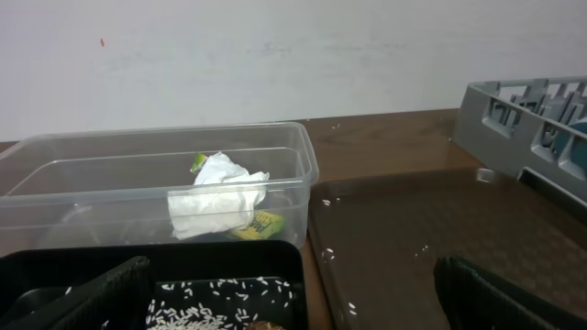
the spot at (121, 88) depth: 54 cm
which farther the spot at (39, 220) vs the spot at (7, 114): the spot at (7, 114)
dist the spot at (238, 102) to the spot at (52, 153): 32 cm
the spot at (52, 153) distance from lens: 35 cm
